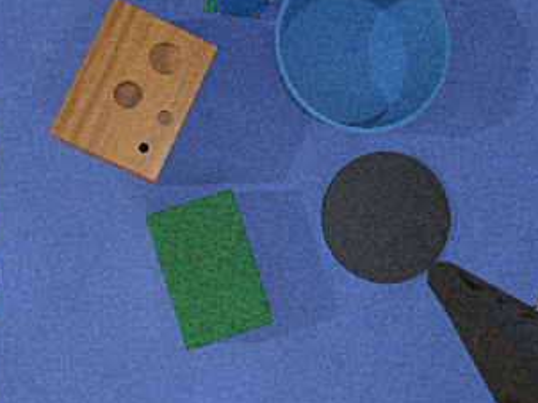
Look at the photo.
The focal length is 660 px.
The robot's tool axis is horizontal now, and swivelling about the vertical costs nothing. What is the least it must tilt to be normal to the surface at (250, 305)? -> 90 deg
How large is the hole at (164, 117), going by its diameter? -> 0.9cm
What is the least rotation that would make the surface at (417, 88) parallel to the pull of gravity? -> 12 deg
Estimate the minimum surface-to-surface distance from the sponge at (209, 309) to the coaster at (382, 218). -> 5.6cm
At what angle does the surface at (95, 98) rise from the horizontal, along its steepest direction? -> 0 deg
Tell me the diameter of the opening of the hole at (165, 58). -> 2.0cm
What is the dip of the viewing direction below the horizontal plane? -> 80 deg
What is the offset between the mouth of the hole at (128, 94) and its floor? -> 1.3cm
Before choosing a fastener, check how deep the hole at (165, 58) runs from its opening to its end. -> 0.7cm
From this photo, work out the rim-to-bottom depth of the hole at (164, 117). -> 0.7cm
